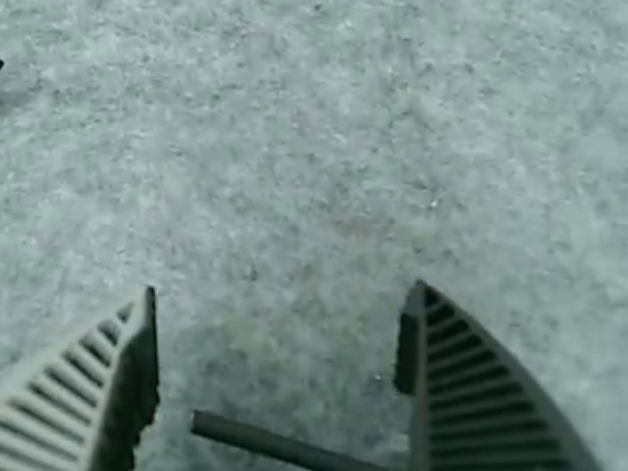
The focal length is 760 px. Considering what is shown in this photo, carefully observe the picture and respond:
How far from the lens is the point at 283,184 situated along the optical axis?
174 mm

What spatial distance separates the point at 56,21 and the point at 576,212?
0.439 feet

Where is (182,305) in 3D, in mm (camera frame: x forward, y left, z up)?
(158, 27, -15)

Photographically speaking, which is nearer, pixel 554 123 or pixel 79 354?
pixel 79 354

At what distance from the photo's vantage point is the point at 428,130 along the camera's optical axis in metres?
0.190

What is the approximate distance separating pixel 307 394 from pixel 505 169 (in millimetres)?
76

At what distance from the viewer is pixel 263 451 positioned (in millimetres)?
151

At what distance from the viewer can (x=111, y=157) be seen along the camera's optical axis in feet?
0.533

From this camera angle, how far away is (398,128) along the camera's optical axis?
18.8 centimetres

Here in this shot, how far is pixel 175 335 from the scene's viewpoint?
0.155 meters

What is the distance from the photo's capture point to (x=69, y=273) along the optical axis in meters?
0.154

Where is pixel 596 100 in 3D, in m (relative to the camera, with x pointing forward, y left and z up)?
(0.205, -0.072, 0.035)

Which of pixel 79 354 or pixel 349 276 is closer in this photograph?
pixel 79 354

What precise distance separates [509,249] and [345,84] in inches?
2.15

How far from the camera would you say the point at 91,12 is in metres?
0.179

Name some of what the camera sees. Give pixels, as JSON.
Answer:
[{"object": "black cord", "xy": [292, 448]}]

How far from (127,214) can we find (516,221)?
91mm
